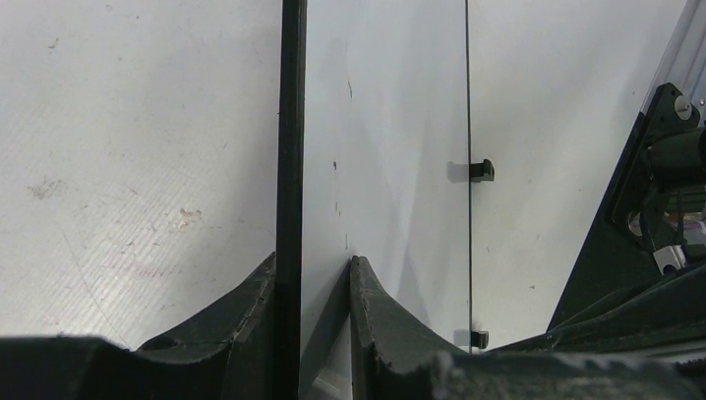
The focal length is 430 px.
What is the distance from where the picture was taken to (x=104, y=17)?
30.0cm

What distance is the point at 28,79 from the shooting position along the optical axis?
278 millimetres

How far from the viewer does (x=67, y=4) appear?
0.292 metres

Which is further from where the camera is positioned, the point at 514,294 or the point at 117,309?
the point at 514,294

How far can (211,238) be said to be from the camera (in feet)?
1.030

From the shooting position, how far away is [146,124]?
30.4 cm

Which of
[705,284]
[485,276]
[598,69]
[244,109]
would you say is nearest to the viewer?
[705,284]

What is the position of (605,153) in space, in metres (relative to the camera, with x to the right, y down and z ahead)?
(0.280, -0.051, 0.487)

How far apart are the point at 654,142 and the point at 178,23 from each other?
1.673ft

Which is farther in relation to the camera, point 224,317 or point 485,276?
point 485,276

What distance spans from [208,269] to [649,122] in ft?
1.670

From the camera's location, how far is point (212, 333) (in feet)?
0.257

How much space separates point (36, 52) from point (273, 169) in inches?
7.09

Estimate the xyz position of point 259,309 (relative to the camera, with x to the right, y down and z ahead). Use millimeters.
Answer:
(-21, 25, 94)

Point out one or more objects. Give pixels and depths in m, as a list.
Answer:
- whiteboard (389, 125): 0.195 m

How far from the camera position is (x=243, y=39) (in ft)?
1.111

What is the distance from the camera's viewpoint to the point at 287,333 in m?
0.110

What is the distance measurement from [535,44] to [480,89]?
0.305ft
